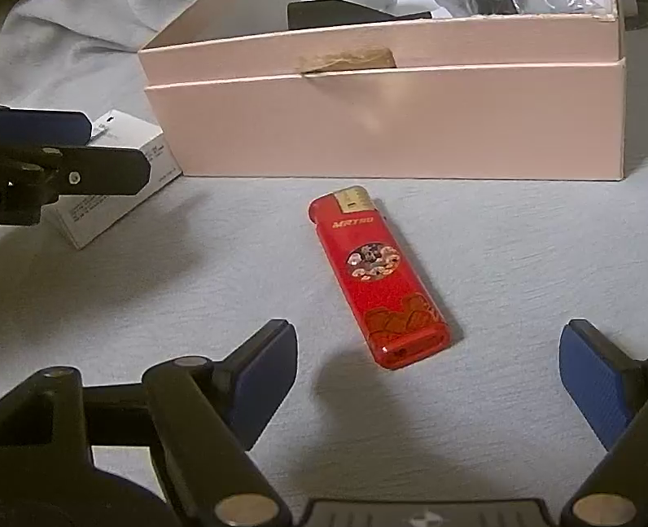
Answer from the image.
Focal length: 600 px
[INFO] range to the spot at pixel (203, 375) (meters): 0.104
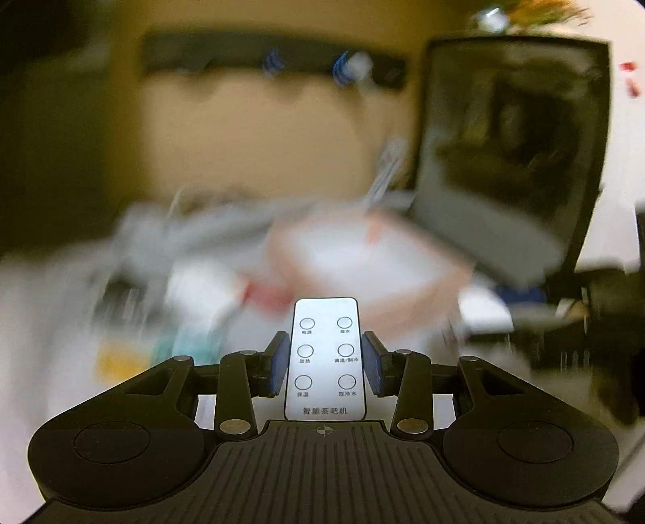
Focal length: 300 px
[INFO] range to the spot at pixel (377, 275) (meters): 0.438
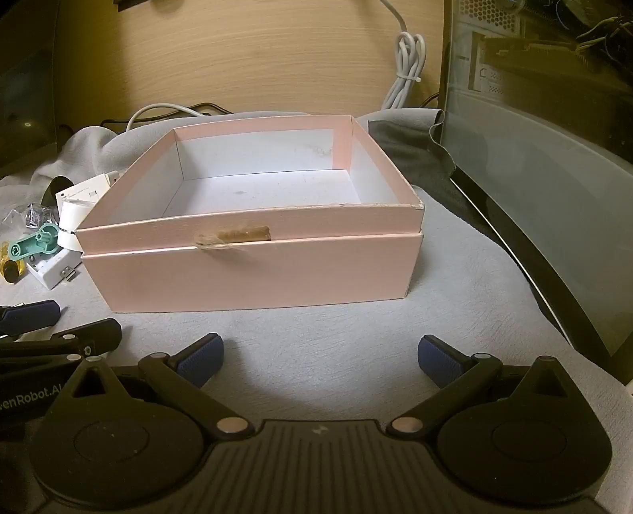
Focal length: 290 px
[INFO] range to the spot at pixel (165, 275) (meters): 0.154
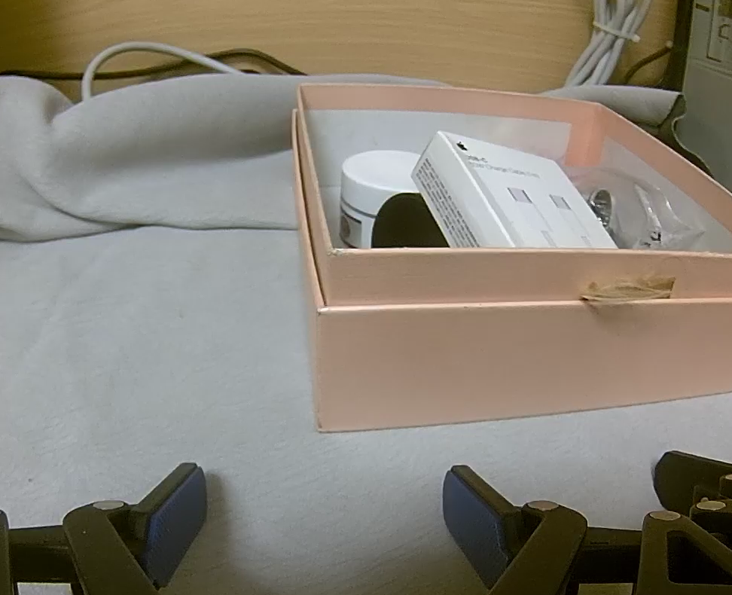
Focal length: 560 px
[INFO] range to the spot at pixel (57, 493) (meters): 0.147
